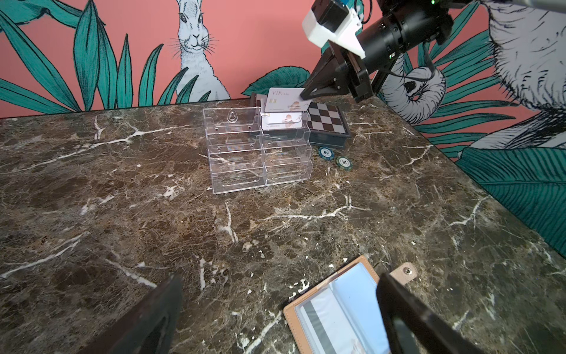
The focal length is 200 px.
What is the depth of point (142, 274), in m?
0.265
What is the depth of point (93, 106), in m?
0.450
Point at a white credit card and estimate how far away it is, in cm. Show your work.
Pixel: (284, 97)
Opposite edges: (266, 100), (311, 100)
Span in pixels = 311 - 266 = 45 px
Physical span ~ 8.0 cm
Distance = focal length * physical span / span in pixels = 200 * 8.0 / 45 = 35.6 cm
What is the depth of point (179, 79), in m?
0.490
